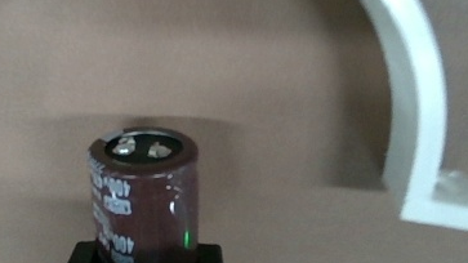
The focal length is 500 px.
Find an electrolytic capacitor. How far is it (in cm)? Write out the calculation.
Pixel: (143, 237)
Edges: (98, 243), (197, 243)
Size in pixels = 197 - 98 = 99 px
Physical size ≈ 2.7 cm
Distance = focal length · physical size / size in pixels = 500 · 2.7 / 99 = 13.6 cm
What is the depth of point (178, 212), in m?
0.13
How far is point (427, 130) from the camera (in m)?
0.14
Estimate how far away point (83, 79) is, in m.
0.16
